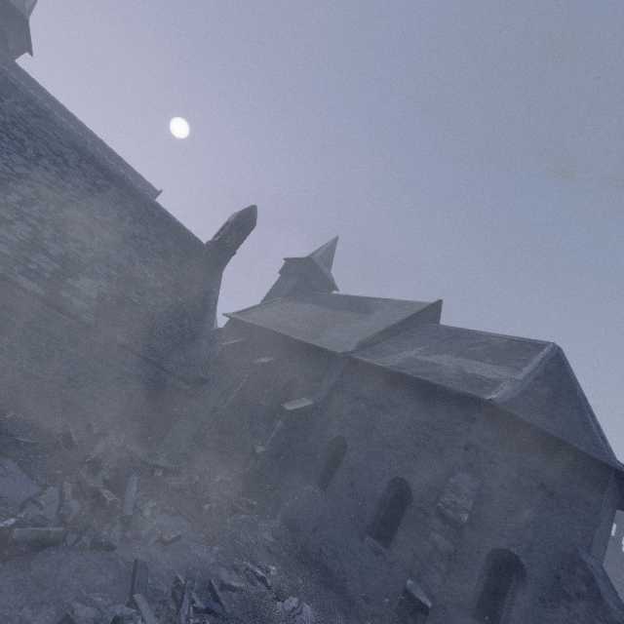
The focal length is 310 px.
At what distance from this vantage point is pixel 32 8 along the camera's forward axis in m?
22.4

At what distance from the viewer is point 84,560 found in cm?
545

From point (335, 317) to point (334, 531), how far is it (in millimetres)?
11446

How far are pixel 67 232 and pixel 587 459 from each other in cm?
1797

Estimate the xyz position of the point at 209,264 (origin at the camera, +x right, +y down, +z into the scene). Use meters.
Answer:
(-5.78, -2.66, 17.55)

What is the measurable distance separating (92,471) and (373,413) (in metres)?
8.77

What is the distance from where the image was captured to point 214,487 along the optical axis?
11547 millimetres

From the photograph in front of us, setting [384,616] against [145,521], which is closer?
[145,521]

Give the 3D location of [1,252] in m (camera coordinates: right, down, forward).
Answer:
(-8.91, -1.72, 8.95)

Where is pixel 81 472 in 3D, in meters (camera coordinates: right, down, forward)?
(-5.26, 3.66, 7.11)

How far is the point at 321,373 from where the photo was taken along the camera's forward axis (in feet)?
47.2

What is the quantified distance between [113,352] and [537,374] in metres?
14.7

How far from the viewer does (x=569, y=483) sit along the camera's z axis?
28.1 ft

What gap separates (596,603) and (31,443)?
13.2 m

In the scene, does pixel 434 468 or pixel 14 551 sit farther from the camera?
pixel 434 468

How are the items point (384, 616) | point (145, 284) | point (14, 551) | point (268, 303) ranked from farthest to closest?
1. point (268, 303)
2. point (145, 284)
3. point (384, 616)
4. point (14, 551)

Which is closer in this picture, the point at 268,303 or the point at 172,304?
the point at 172,304

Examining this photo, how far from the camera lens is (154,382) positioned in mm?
11531

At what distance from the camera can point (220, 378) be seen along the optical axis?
64.1 feet

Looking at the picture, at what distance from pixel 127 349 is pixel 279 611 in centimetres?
866

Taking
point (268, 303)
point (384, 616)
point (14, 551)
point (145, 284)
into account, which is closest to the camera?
point (14, 551)

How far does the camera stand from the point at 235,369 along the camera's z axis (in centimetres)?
1936

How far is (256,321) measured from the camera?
21.5 m
